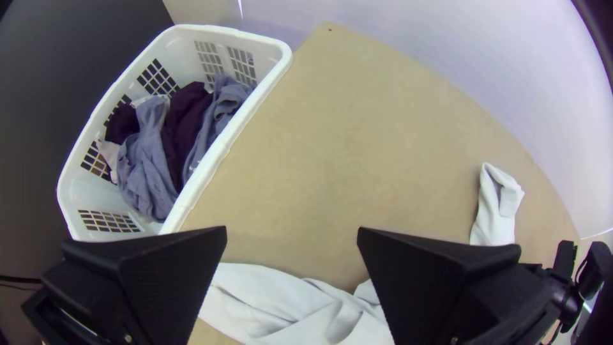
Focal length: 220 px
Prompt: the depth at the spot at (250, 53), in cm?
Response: about 40.7 centimetres

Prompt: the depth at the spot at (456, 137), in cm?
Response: about 30.6 centimetres

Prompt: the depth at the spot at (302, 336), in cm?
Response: about 19.2 centimetres

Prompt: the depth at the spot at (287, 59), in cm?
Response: about 34.5 centimetres

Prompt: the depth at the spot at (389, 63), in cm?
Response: about 35.3 centimetres

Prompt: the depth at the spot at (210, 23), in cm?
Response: about 76.2 centimetres

